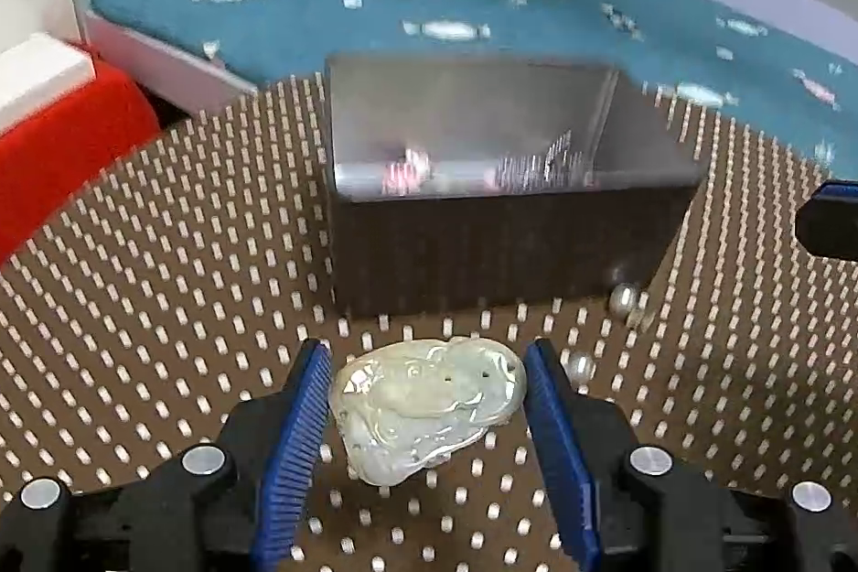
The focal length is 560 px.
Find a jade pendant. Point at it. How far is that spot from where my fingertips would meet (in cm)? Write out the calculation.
Where the fingertips would meet: at (425, 359), depth: about 13.1 cm
Jade pendant: at (425, 410), depth: about 11.1 cm
Ahead = object depth - fingertip depth = 11.1 - 13.1 = -2.0 cm
Right of the fingertips: about 0.0 cm
Down from the fingertips: about 0.6 cm
Distance = sqrt(ahead^2 + right^2 + down^2) = sqrt((-2.0)^2 + 0.0^2 + 0.6^2) = 2.1 cm
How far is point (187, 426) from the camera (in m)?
0.18
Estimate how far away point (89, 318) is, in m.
0.21
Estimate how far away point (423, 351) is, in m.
0.12
